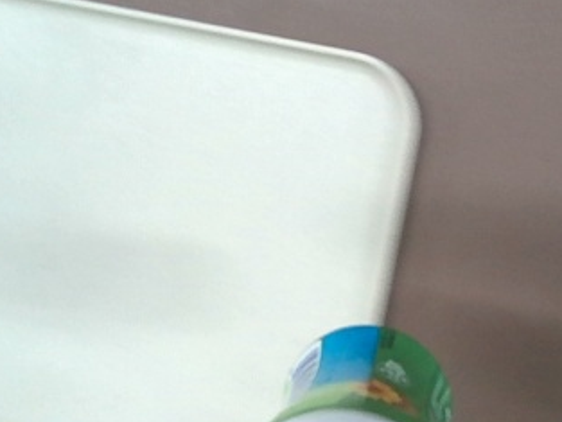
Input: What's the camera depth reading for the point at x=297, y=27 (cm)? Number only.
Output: 35.2
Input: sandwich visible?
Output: Nope.
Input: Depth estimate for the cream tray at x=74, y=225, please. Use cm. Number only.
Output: 40.1
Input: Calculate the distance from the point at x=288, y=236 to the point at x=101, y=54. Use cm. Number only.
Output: 13.4
